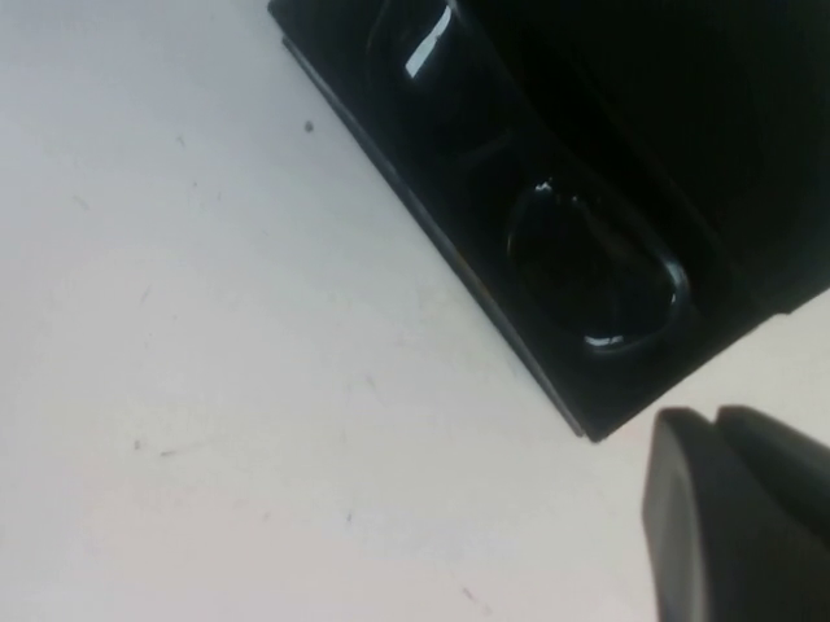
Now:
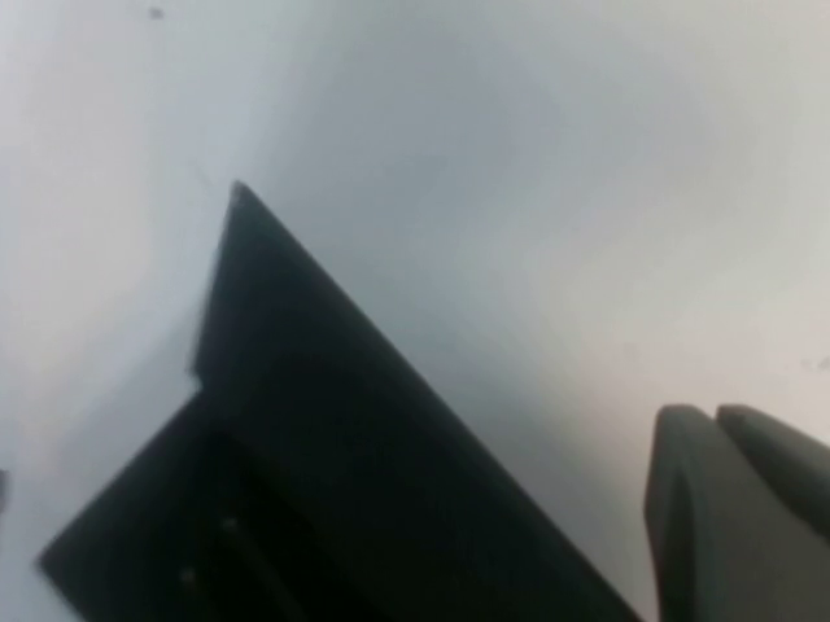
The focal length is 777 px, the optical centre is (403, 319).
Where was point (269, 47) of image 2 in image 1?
out of view
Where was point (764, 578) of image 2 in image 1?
on the gripper
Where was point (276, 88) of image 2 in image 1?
out of view
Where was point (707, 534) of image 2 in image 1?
on the gripper
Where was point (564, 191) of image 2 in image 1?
out of view
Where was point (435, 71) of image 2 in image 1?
out of view
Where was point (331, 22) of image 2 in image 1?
out of view
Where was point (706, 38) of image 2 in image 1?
out of view
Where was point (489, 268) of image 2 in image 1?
out of view
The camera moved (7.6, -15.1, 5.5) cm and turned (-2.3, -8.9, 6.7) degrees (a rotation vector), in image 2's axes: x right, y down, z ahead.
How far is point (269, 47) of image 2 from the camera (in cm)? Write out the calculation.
Match in image 1: out of view, so can't triangulate
Depth by eye ≈ 20.4 cm
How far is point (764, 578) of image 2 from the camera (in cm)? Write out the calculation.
Match in image 1: it moves with the camera, so can't triangulate
Depth by eye ≈ 7.2 cm
